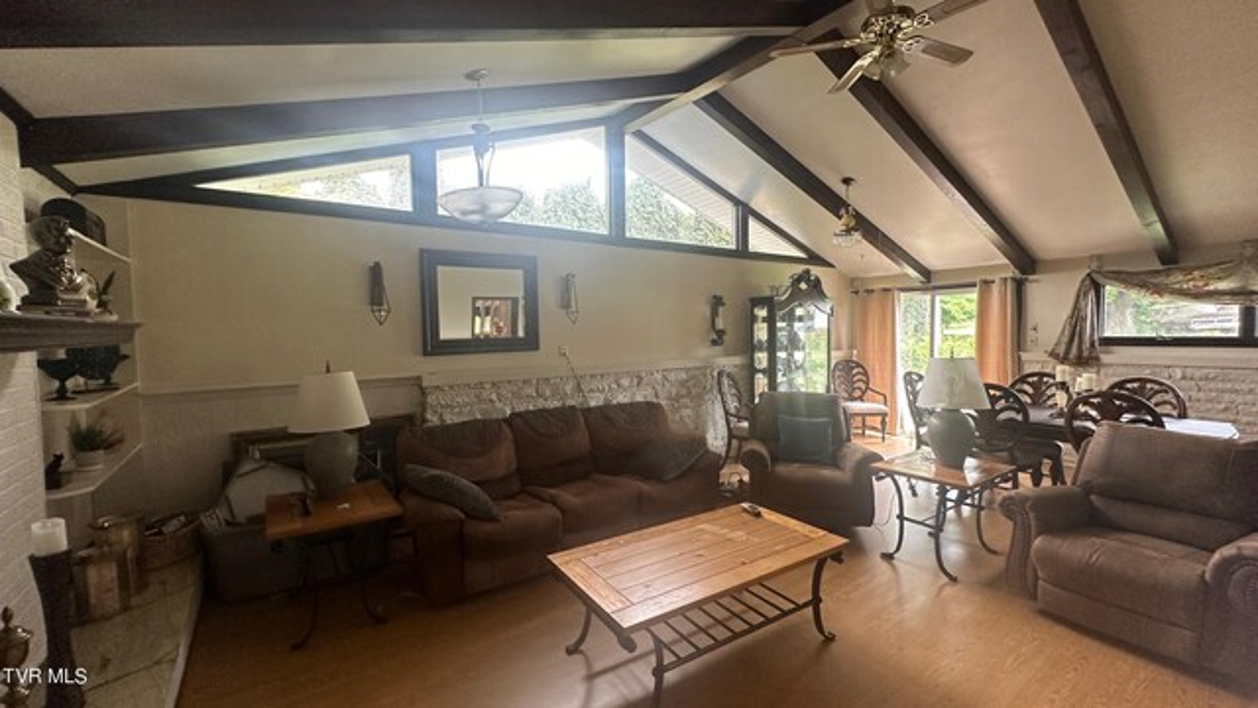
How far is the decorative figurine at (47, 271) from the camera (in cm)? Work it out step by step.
Endpoints: (56, 216), (56, 311)
Physical span ≈ 31.2 cm
Span in pixels = 311 - 216 = 95 px
Focal length ≈ 530 px
Distance = focal length × physical span / span in pixels = 530 × 31.2 / 95 = 174.1 cm
